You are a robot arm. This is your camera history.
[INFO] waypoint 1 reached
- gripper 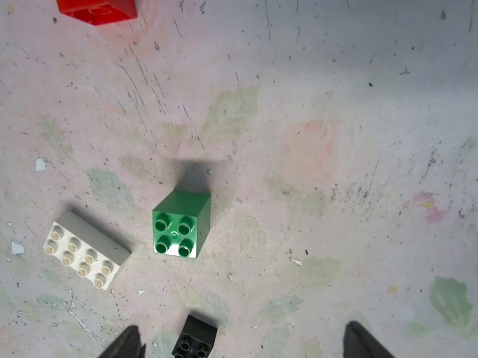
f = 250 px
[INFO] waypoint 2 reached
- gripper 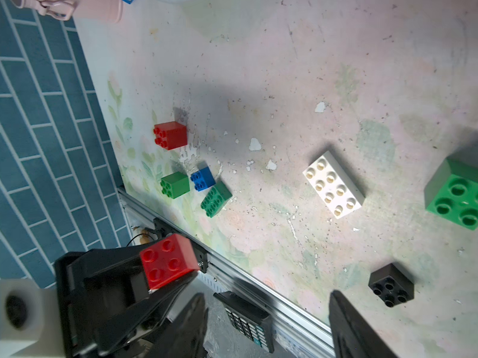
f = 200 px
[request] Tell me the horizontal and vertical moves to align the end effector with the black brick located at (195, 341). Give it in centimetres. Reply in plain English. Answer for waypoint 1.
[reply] 3.8 cm to the left and 13.0 cm down to line up with the black brick located at (195, 341).
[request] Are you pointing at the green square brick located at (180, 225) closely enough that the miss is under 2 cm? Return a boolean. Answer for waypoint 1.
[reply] False
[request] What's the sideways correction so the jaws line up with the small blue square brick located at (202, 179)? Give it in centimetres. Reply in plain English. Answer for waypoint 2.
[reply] 10.5 cm to the left to line up with the small blue square brick located at (202, 179).
